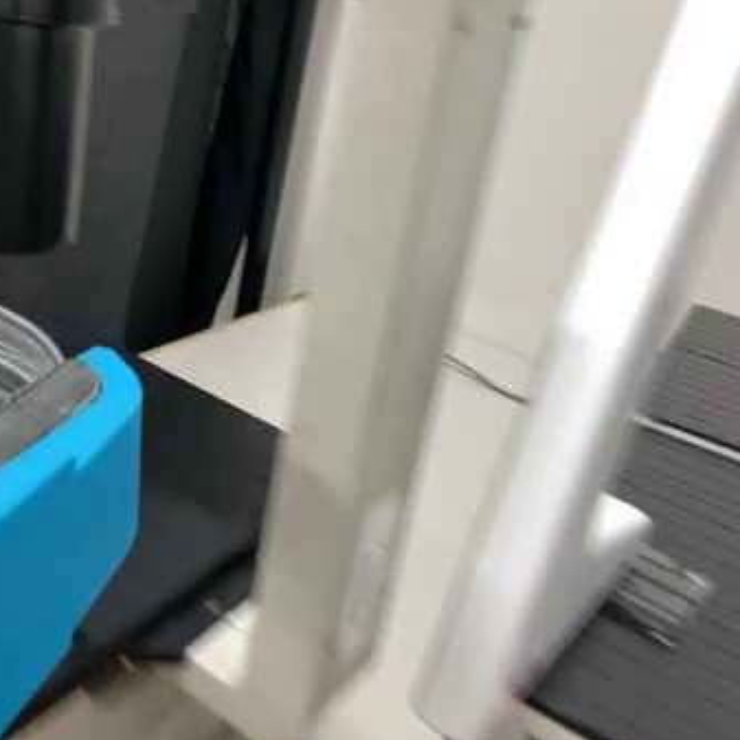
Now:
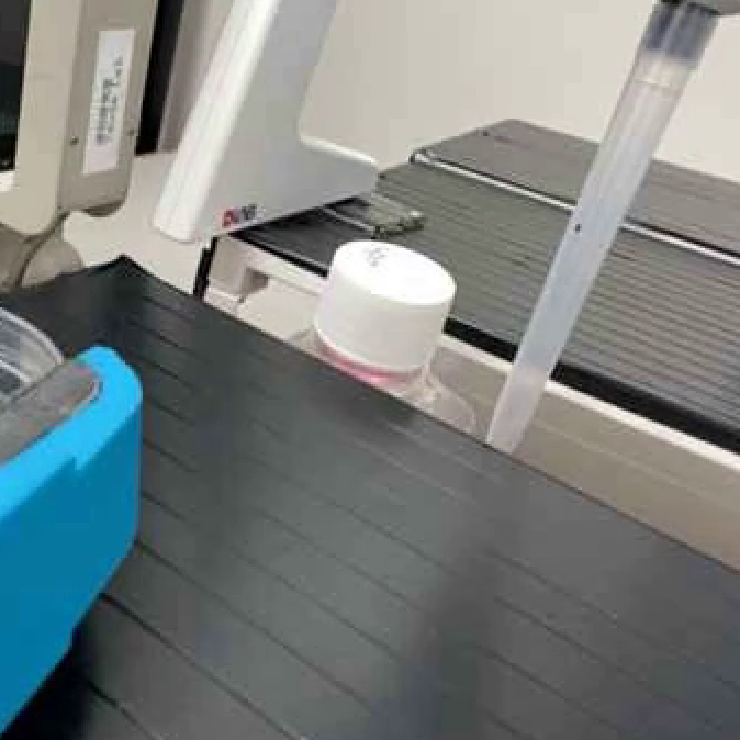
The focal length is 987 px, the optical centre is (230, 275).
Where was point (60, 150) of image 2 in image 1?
[322, 656]
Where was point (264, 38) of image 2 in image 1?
[573, 488]
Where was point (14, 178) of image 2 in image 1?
[255, 672]
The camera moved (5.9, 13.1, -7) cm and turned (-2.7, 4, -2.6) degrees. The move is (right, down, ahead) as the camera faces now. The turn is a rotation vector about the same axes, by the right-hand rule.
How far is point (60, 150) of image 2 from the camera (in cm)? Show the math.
In image 1: (322, 656)
Lens distortion: small
With the camera's turn undone = (322, 656) rotated by (2.7, -4, 2.6) degrees = (236, 604)
Parallax in y = 604 - 150 = 454 px
Pixels from centre = 604 - 275 = 329 px
Depth = (focal length * move down - pixels from centre * move ahead) / parallax = (987 * 13.1 - 329 * (-7)) / 454 = (12929.7 - (-2303)) / 454 = 15232.7 / 454 = 33.6 cm
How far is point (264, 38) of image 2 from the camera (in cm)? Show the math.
In image 1: (573, 488)
Lens distortion: small
With the camera's turn undone = (573, 488) rotated by (2.7, -4, 2.6) degrees = (486, 449)
Parallax in y = 449 - 38 = 411 px
Pixels from centre = 449 - 275 = 174 px
Depth = (focal length * move down - pixels from centre * move ahead) / parallax = (987 * 13.1 - 174 * (-7)) / 411 = (12929.7 - (-1218)) / 411 = 14147.7 / 411 = 34.4 cm
